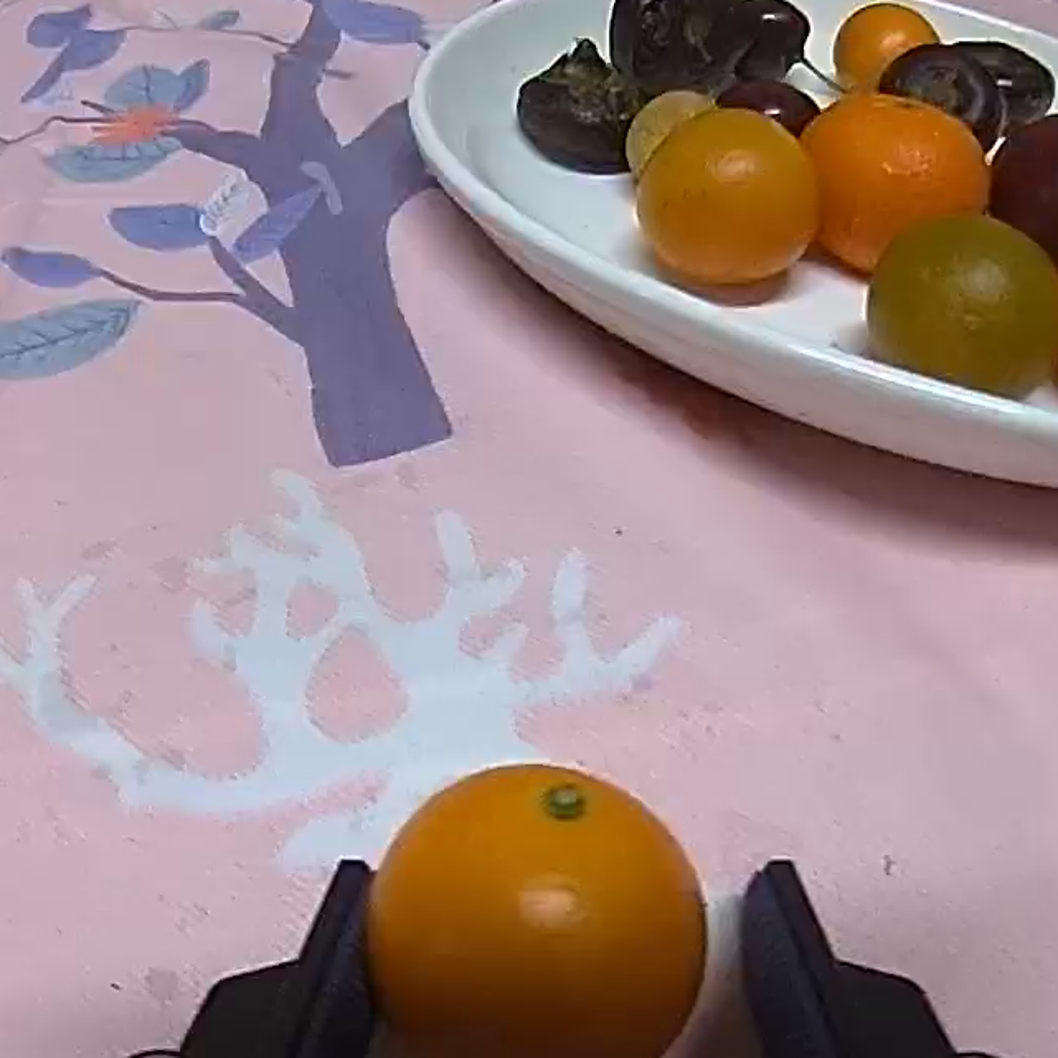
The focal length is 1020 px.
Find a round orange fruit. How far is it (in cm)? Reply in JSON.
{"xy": [535, 913], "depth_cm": 9.5}
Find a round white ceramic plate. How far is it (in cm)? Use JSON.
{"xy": [791, 347], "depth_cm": 14.4}
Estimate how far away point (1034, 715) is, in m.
0.148
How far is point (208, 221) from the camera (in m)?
0.226
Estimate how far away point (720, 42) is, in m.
0.254
